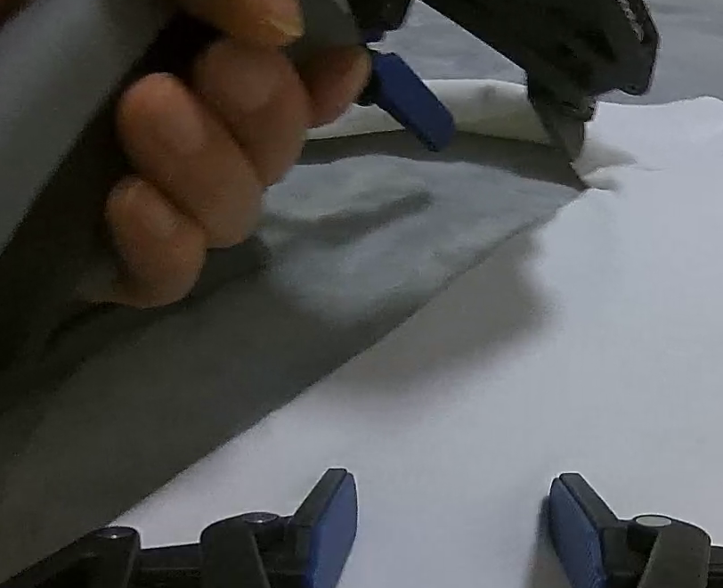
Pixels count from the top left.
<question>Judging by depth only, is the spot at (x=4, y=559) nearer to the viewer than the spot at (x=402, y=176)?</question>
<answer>yes</answer>
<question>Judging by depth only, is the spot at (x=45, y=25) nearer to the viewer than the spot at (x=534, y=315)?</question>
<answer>yes</answer>
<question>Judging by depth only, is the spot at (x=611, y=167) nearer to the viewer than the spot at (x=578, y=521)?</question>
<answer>no</answer>
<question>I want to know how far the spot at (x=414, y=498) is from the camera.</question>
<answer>Approximately 15.6cm.</answer>
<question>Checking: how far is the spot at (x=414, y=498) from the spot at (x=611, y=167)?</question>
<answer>About 19.1cm, straight-line.</answer>
